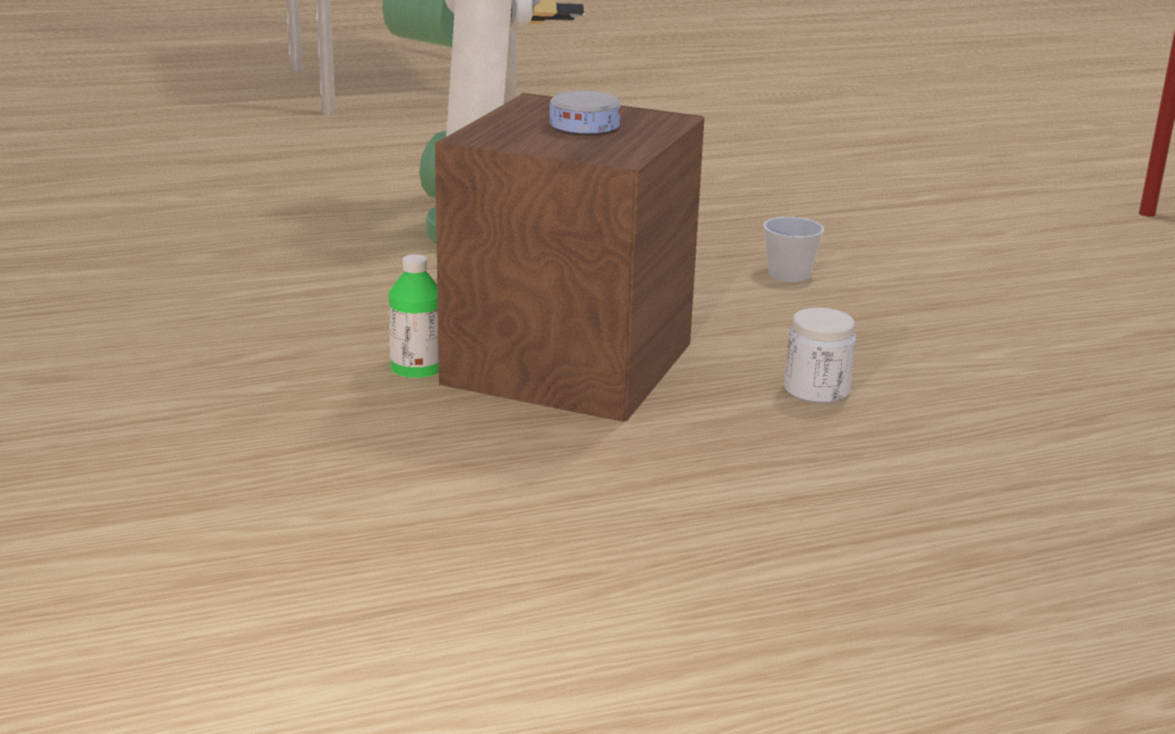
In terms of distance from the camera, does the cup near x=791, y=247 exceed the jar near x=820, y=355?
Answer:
Yes.
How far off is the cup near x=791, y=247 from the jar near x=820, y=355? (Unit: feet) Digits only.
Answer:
1.3
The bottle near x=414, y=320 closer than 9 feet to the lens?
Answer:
Yes.
